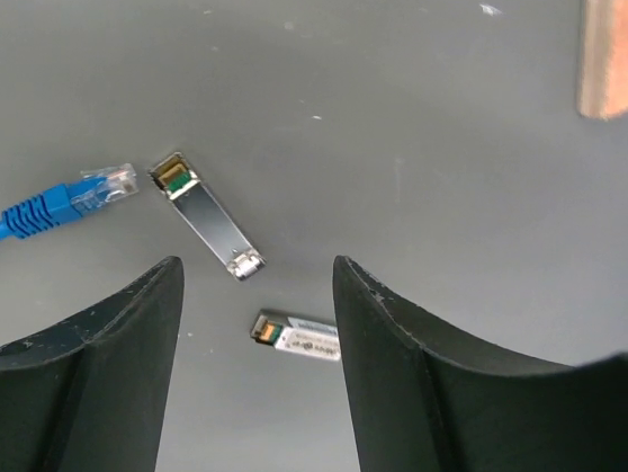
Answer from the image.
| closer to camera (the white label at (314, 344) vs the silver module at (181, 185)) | silver module |
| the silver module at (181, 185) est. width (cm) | 1.4 |
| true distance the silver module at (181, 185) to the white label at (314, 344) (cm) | 10.1 |
